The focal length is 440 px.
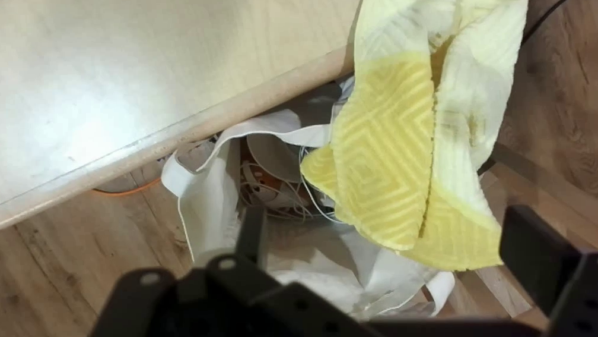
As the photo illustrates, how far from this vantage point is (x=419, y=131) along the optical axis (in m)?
0.35

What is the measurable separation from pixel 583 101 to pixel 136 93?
4.022ft

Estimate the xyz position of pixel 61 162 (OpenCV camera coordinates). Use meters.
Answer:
(-0.238, -0.006, 0.441)

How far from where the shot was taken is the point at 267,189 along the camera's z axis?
2.215 ft

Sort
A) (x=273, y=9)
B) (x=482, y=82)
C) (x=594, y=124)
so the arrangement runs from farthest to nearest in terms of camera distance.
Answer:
(x=594, y=124) > (x=273, y=9) > (x=482, y=82)

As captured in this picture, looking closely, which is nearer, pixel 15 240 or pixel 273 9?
pixel 273 9

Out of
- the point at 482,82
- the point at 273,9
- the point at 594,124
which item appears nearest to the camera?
the point at 482,82

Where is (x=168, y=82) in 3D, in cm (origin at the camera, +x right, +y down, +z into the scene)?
(-12.6, -8.3, 42.6)

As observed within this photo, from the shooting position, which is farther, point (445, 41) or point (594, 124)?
point (594, 124)

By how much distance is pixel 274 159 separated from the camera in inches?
23.85

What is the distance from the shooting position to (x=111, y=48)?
0.42 meters

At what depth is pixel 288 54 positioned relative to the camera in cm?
42.2

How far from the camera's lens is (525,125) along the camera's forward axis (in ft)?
4.01

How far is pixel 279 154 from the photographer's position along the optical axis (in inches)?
24.03

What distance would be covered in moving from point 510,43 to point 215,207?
0.34 metres

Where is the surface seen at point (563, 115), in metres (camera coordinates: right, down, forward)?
(0.738, -0.147, 1.212)

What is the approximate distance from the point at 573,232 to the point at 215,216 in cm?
40.9

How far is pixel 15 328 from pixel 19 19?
4.155ft

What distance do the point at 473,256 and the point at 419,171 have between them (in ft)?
0.34

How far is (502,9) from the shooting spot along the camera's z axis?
396 millimetres

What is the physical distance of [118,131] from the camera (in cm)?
43.5

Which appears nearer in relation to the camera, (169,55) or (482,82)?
(482,82)

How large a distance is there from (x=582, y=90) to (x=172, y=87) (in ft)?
3.91
